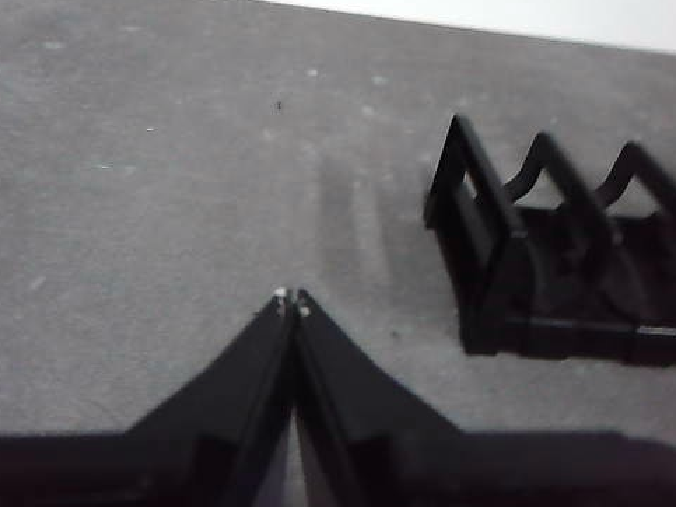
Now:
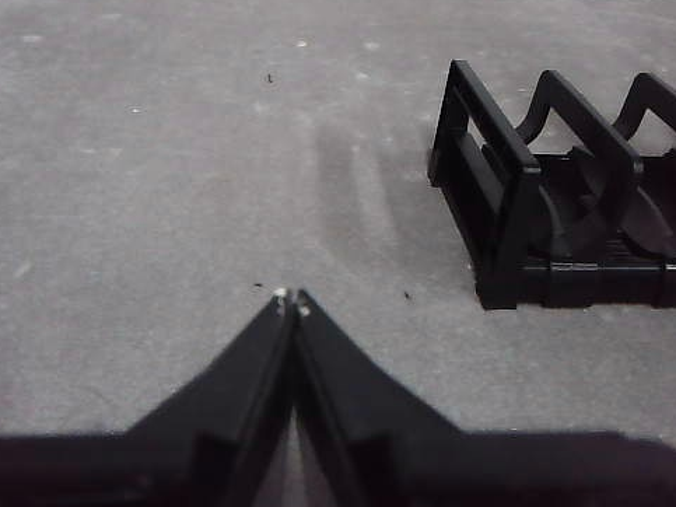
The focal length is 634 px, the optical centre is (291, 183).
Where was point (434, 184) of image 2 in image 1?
[429, 226]
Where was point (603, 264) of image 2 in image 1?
[580, 320]
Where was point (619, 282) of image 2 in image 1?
[593, 339]
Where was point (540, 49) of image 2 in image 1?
[541, 97]
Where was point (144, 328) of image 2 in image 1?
[149, 348]
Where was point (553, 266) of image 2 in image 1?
[533, 320]
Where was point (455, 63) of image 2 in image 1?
[456, 118]
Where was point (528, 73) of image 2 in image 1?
[527, 121]
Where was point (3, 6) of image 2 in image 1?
[27, 9]
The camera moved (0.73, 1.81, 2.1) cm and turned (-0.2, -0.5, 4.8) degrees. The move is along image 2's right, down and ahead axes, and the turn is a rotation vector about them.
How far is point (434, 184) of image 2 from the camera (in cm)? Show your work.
Match in image 1: (429, 226)
Lens distortion: small
Without the rotation = (429, 226) rotated by (0.2, 0.5, -4.8) degrees = (438, 212)
Shift in y = 212 - 184 = 28 px
Pixels from centre = 212 - 183 = 29 px
Depth = (focal length · move down - pixels from centre · move ahead) / shift = (634 · 1.81 - 29 · 2.1) / 28 = (1147.54 - 60.9) / 28 = 1086.64 / 28 = 38.8 cm
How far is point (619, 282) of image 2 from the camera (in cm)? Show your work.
Match in image 1: (593, 339)
Lens distortion: small
Without the rotation = (593, 339) rotated by (0.2, 0.5, -4.8) degrees = (612, 311)
Shift in y = 311 - 282 = 29 px
Pixels from centre = 311 - 183 = 128 px
Depth = (focal length · move down - pixels from centre · move ahead) / shift = (634 · 1.81 - 128 · 2.1) / 29 = (1147.54 - 268.8) / 29 = 878.74 / 29 = 30.3 cm
